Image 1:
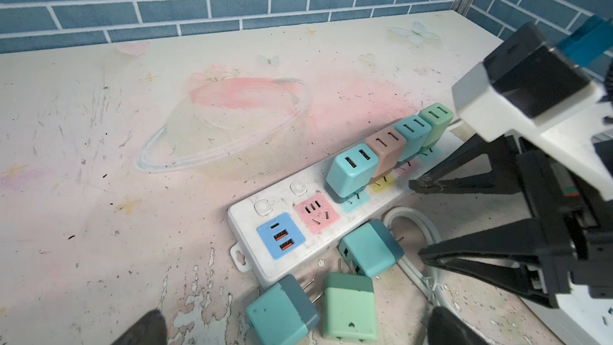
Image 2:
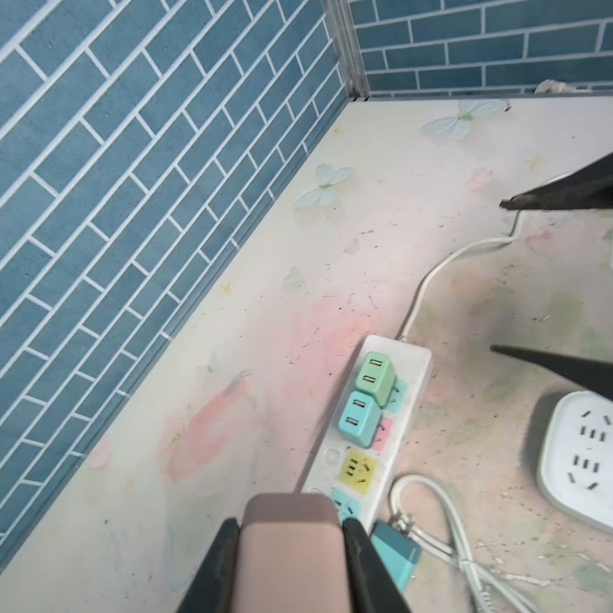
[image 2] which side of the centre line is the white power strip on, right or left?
right

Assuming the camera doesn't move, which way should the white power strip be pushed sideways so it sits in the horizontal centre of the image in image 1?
left

